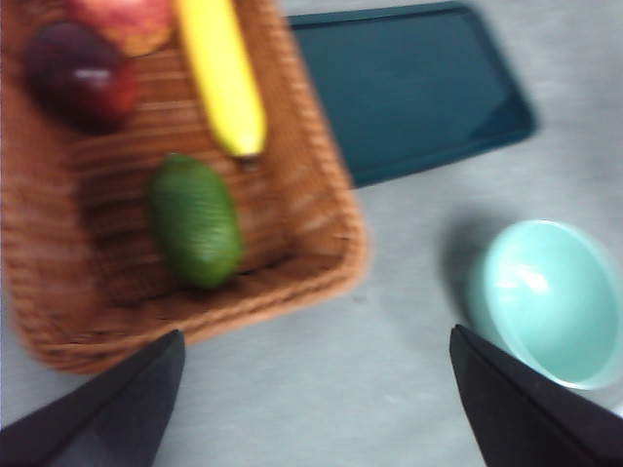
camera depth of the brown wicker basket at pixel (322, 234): 30.3 cm
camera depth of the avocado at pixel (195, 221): 26.0 cm
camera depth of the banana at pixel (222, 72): 30.5 cm
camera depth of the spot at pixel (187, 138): 32.7 cm
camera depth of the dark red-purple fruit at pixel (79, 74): 25.6 cm
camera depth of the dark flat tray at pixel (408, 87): 40.3 cm
